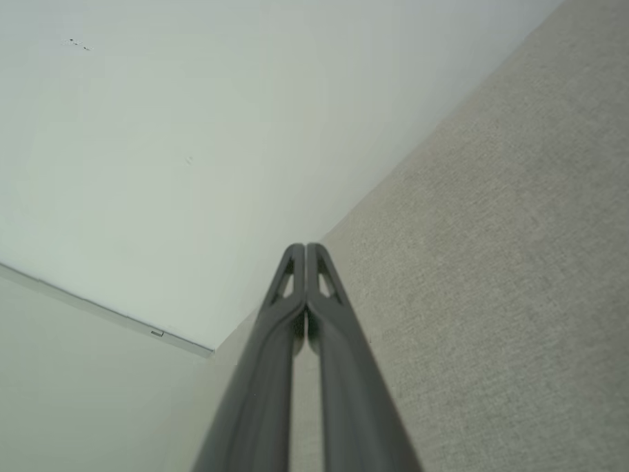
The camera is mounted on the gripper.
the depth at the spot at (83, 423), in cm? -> 82.7 cm
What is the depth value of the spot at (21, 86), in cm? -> 58.4 cm
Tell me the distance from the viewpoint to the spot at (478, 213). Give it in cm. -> 25.8 cm
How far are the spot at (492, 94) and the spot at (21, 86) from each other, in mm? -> 777 mm
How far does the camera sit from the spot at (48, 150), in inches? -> 26.3 in
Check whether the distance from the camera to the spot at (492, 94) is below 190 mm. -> no
